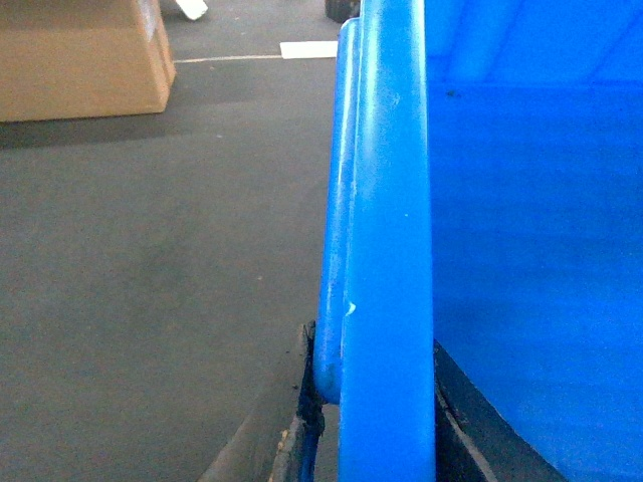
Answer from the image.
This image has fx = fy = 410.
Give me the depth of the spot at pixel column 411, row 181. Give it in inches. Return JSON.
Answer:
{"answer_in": 3.1}
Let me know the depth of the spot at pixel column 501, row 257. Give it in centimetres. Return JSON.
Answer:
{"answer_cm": 23.9}
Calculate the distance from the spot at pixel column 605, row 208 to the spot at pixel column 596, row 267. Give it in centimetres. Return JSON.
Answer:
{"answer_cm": 4.1}
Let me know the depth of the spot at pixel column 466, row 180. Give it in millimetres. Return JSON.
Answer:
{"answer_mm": 258}
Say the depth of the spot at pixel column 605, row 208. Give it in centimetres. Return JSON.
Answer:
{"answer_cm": 24.8}
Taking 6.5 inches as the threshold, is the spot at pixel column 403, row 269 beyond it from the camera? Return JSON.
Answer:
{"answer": false}
